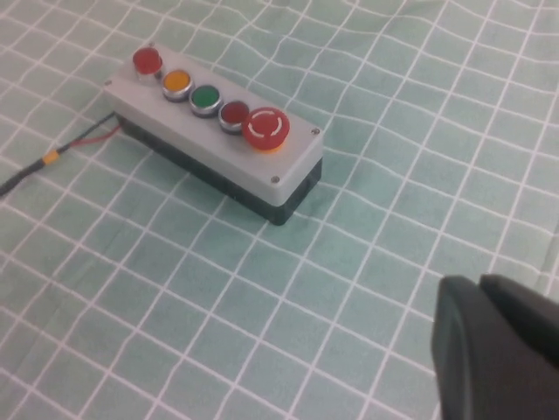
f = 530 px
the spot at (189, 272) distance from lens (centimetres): 46
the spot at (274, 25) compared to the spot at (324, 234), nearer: spot at (324, 234)
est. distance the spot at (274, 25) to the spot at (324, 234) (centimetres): 28
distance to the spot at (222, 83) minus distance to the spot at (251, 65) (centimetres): -10
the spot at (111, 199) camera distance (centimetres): 51
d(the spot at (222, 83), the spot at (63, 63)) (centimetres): 23
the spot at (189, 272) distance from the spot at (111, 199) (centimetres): 11
